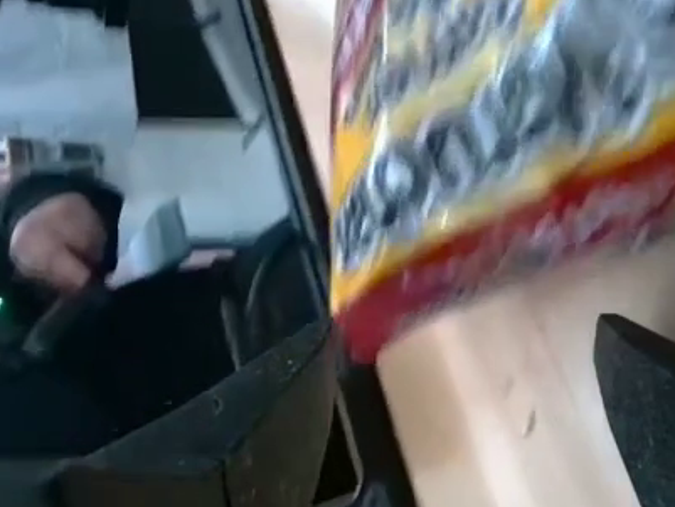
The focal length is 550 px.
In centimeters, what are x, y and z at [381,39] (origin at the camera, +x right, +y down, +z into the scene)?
(0.8, -4.0, 10.1)

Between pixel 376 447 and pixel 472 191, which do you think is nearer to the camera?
pixel 472 191

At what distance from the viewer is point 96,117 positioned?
2.63 metres

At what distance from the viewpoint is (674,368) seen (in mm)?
73

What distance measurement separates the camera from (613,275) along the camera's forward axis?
0.364 feet

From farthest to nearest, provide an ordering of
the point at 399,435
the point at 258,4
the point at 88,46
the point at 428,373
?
1. the point at 88,46
2. the point at 258,4
3. the point at 399,435
4. the point at 428,373

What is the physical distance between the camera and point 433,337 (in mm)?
176

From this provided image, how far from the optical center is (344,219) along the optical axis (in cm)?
11.1

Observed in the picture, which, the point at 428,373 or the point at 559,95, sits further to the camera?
the point at 428,373

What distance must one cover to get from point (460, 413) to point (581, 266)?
7.0 centimetres

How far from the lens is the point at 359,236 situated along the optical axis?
105 mm

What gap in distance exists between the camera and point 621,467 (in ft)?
0.38

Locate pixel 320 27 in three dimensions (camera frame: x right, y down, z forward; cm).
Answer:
(-0.6, -8.8, 21.4)

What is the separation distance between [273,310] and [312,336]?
0.14 meters

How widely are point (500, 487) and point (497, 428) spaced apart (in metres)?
0.02

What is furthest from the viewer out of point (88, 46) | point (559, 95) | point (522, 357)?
point (88, 46)

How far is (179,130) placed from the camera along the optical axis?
265.7 centimetres

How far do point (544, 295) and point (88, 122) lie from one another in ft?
9.29

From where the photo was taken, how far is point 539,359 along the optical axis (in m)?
0.14

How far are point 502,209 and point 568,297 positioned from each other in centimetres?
5.5

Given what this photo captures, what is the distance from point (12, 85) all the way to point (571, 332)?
2.88m

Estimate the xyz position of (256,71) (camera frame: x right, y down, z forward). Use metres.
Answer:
(-0.038, -0.089, 0.273)

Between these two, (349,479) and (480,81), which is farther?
(349,479)
